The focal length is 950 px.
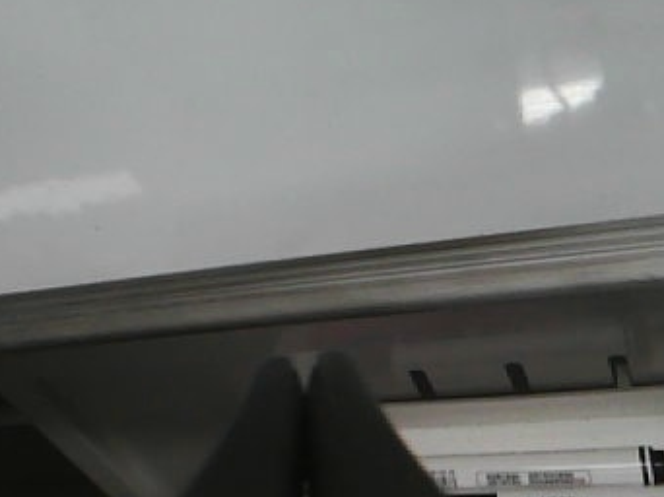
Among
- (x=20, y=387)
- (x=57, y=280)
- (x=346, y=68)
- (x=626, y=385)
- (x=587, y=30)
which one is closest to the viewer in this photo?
(x=587, y=30)

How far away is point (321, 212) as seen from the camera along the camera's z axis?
0.290 m

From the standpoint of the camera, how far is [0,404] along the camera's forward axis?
18.03 inches

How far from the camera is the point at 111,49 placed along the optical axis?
299 millimetres

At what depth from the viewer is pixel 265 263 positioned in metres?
0.299

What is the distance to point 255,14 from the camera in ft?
0.926

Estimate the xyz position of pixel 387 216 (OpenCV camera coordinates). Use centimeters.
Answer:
(1.6, -1.0, 28.3)

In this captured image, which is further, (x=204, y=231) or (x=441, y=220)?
(x=204, y=231)

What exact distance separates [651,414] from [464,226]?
0.557 ft

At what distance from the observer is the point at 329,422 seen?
96mm

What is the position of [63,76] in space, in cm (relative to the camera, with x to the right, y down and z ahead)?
(-8.8, -5.6, 30.7)

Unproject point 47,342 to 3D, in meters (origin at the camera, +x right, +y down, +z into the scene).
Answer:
(-0.097, 0.032, 0.325)

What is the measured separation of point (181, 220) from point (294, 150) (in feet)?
0.150

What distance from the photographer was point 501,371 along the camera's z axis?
15.73 inches

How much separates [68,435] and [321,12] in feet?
0.936

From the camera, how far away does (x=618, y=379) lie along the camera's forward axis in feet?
1.292

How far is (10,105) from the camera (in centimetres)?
31.5

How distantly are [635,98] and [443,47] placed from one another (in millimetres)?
54

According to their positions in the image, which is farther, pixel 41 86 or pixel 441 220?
pixel 41 86

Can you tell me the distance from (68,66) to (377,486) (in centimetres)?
25.1

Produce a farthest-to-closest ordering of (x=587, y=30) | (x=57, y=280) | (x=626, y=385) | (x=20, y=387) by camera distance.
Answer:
(x=20, y=387) → (x=626, y=385) → (x=57, y=280) → (x=587, y=30)

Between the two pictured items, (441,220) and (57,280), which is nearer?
(441,220)

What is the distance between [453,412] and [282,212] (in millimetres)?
166
